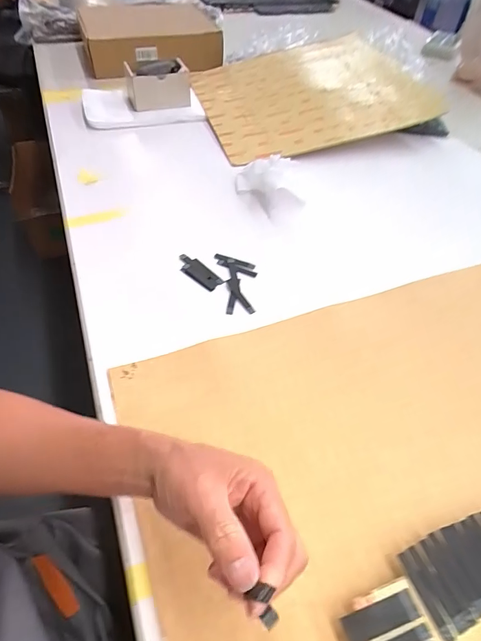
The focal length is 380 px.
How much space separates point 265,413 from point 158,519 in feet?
0.46

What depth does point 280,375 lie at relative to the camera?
418mm

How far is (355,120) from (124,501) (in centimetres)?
74.7

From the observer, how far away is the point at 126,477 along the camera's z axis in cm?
28.4

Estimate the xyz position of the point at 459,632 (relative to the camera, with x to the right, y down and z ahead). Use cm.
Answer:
(16.1, 22.9, 27.8)

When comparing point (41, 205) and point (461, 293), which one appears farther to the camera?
point (41, 205)

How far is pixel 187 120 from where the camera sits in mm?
759

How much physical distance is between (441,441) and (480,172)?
24.30 inches

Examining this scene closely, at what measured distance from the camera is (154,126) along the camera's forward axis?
29.15 inches

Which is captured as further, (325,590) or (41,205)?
(41,205)

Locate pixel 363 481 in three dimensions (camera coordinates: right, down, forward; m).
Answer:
(0.114, 0.149, 0.353)

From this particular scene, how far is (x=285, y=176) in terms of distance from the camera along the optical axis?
61.0 cm

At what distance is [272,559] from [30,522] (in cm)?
37.3

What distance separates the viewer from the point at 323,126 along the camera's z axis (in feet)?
2.40

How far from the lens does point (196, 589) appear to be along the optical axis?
0.989 feet

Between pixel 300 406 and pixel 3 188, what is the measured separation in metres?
1.82

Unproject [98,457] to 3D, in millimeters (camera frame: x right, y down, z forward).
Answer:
(-107, 104, 287)

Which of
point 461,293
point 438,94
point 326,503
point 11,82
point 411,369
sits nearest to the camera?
point 326,503

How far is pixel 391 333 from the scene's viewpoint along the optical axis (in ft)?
1.48

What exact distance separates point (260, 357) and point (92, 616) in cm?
32.3

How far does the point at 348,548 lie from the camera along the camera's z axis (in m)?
0.32

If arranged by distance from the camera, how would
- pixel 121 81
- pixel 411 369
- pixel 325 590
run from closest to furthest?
pixel 325 590 < pixel 411 369 < pixel 121 81
